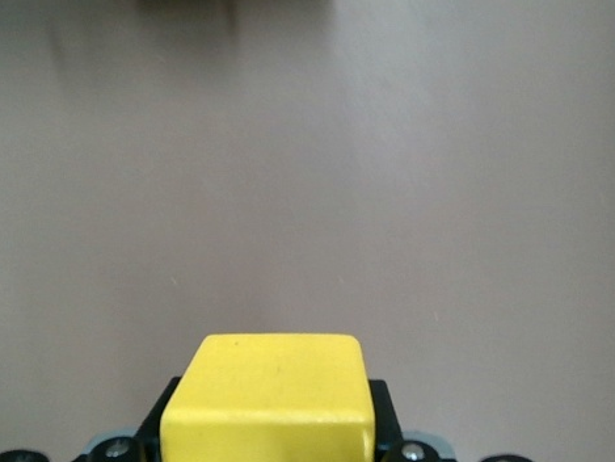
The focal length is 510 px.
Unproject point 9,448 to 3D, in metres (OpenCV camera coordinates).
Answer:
(-0.296, 0.216, 0.508)

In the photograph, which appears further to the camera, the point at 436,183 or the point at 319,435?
the point at 436,183

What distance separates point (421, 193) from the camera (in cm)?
47.6

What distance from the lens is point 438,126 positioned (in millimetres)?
471

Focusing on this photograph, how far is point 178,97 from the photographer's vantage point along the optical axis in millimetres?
479

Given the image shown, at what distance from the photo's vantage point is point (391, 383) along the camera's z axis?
0.49 meters

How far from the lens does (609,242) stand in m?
0.47

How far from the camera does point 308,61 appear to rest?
1.549 ft

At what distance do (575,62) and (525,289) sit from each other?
0.713ft

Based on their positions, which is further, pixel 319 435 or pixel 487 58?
pixel 487 58

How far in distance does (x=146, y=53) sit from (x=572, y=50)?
400 mm

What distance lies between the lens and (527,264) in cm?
47.6

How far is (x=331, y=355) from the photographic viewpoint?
0.15 meters

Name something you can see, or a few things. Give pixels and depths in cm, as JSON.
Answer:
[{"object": "block", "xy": [268, 427], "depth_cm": 11.4}]

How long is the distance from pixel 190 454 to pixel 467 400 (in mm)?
426

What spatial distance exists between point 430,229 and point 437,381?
0.15 m

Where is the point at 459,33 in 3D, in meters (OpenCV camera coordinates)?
(0.142, -0.184, 0.465)

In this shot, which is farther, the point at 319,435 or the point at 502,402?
the point at 502,402
